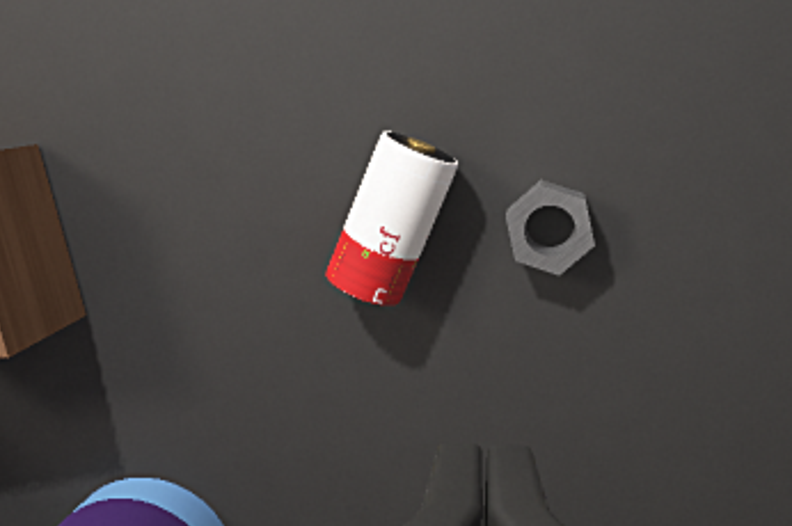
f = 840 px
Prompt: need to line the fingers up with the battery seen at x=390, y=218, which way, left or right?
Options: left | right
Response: left

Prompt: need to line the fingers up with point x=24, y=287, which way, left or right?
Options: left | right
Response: left

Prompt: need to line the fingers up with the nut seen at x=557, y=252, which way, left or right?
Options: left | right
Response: right

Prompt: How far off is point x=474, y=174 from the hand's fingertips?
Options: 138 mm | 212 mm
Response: 138 mm

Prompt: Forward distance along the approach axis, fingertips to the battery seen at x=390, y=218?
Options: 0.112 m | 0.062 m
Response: 0.112 m

